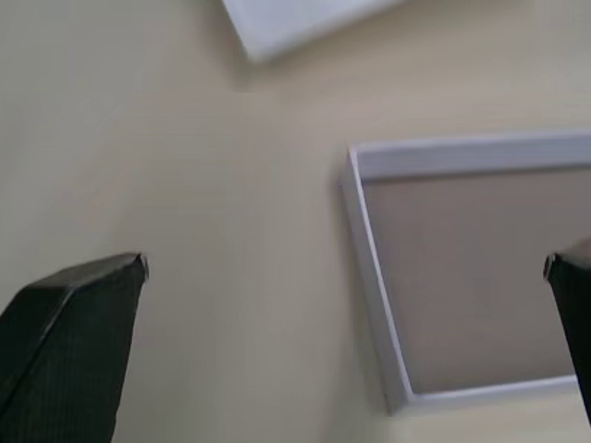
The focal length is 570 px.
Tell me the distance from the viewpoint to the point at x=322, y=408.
Approx. 7.0 inches.
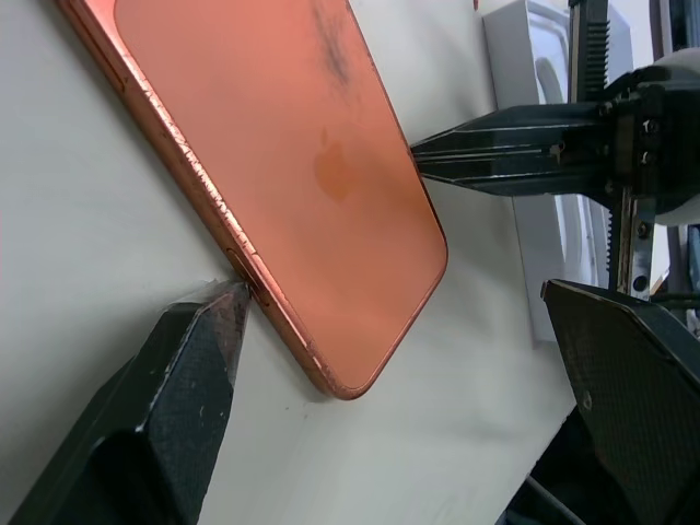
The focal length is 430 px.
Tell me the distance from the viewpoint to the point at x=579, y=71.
Approx. 6.7 inches.
